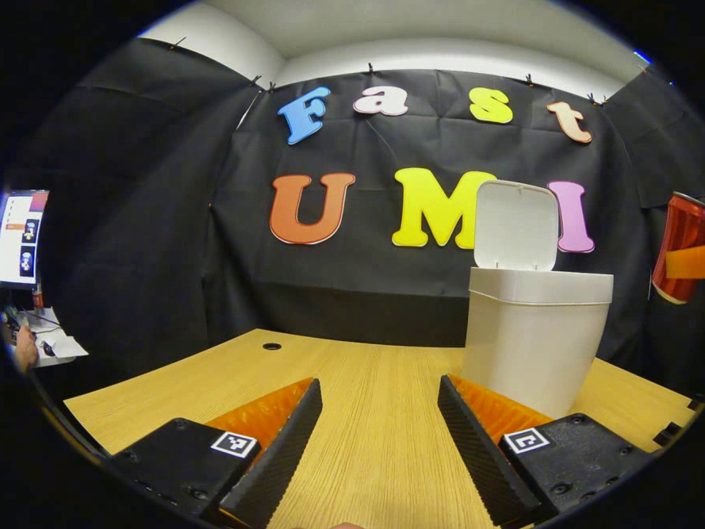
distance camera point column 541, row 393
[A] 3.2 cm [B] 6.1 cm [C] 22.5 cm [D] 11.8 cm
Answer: C
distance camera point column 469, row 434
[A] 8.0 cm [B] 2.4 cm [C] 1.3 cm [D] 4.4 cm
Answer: A
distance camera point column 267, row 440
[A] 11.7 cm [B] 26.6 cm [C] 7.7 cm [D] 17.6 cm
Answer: C
